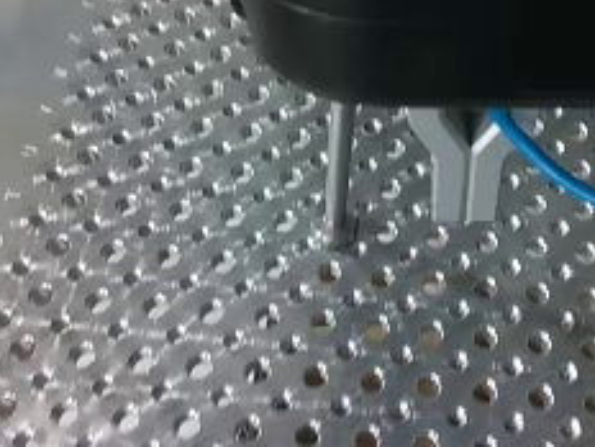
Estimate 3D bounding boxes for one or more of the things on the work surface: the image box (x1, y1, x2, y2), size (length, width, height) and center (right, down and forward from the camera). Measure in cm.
1. thin metal rod: [326, 103, 356, 236]; [0.9, 0.7, 8.0]; [1.4, -1.5, 27.2] cm

